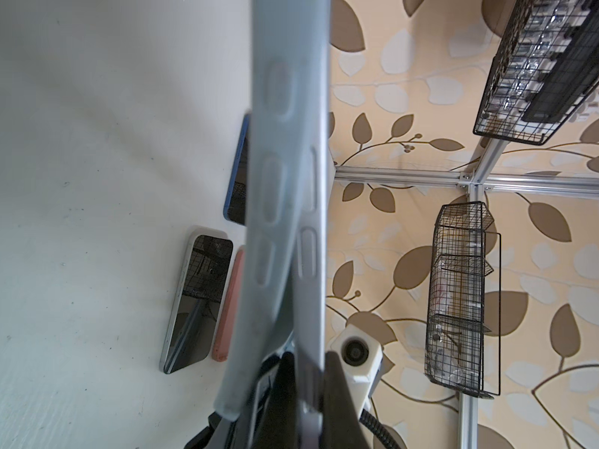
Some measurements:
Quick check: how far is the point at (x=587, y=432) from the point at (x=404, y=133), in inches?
The point at (x=587, y=432) and the point at (x=404, y=133) sit about 27.5 inches from each other.

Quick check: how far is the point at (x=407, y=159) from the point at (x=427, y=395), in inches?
The point at (x=407, y=159) and the point at (x=427, y=395) sit about 22.7 inches from each other.

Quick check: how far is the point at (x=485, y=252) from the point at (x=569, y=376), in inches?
The point at (x=485, y=252) and the point at (x=569, y=376) sit about 11.1 inches from each other.

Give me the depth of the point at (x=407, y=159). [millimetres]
Measured from the camera, the point at (x=407, y=159) is 719 millimetres away.

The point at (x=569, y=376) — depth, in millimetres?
The point at (x=569, y=376) is at a depth of 506 millimetres.

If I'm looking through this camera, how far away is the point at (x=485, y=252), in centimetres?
From the lens, the point at (x=485, y=252) is about 60.6 centimetres away.

